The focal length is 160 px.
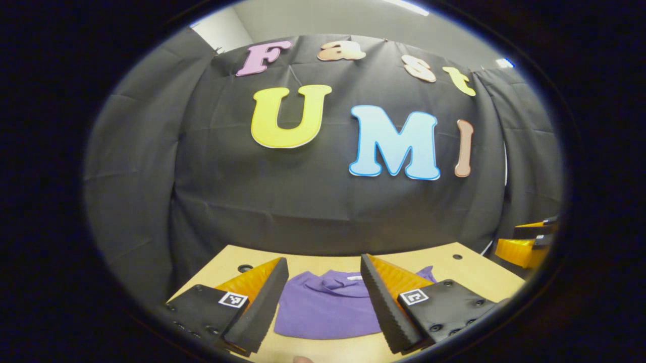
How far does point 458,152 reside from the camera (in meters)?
0.585

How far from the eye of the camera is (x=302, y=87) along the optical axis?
63.2 centimetres

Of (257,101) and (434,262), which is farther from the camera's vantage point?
(257,101)

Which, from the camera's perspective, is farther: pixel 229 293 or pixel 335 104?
pixel 335 104

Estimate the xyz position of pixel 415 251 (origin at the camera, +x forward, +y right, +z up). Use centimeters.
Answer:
(63.7, 45.7, -37.2)

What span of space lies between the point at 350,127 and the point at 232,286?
660mm

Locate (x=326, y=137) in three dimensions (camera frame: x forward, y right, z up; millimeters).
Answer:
(619, 14, 218)

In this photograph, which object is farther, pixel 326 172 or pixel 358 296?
pixel 326 172

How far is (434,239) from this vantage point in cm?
64.6

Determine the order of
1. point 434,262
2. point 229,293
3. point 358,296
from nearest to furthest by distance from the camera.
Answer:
1. point 229,293
2. point 358,296
3. point 434,262

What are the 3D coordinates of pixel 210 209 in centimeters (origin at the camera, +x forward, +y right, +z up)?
(66.6, -56.6, -14.1)

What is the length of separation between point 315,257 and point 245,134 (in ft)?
2.285

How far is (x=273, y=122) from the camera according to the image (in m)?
0.641

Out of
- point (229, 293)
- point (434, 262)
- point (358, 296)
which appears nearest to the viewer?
point (229, 293)

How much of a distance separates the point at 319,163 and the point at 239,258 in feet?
1.827

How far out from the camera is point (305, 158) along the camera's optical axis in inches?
24.59

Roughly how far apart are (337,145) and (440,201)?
1.869ft

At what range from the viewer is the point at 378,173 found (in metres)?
0.603

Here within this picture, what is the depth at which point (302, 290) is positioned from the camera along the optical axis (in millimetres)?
394

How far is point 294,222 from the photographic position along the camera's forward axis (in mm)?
635

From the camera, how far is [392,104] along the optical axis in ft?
1.937

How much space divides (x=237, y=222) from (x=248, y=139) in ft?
1.406

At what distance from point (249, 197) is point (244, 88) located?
0.672 m
